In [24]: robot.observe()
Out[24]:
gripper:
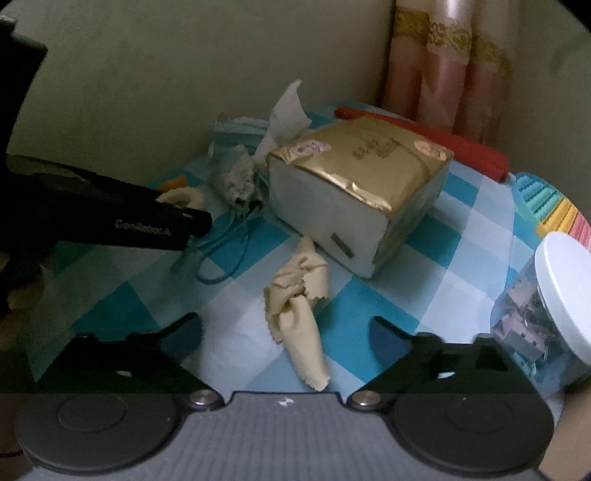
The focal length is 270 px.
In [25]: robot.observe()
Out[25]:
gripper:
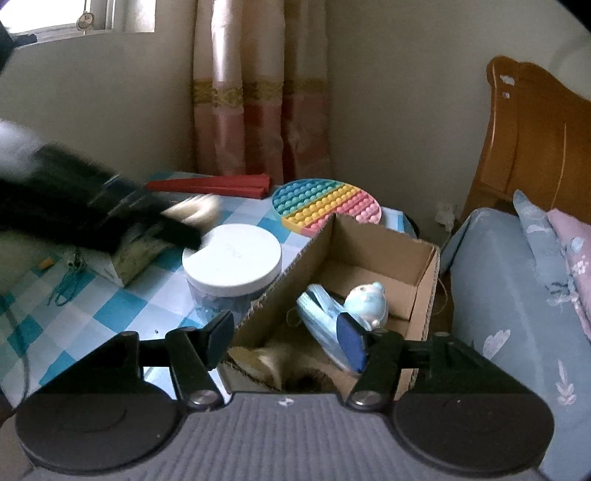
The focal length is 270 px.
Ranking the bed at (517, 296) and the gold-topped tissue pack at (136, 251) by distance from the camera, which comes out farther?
The bed is farther.

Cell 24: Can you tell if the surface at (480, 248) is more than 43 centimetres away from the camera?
No

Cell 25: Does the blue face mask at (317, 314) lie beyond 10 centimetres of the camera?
Yes

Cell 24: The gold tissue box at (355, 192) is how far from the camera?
Looks like 14.9 centimetres.

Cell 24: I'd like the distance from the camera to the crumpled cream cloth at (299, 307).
The camera is 14.5 centimetres from the crumpled cream cloth at (299, 307).

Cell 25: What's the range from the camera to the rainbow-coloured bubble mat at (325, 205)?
About 47.7 centimetres from the camera.

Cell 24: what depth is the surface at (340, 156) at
17.2 centimetres from the camera.

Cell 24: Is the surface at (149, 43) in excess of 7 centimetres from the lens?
Yes

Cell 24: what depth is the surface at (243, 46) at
Maybe 24.5 centimetres.

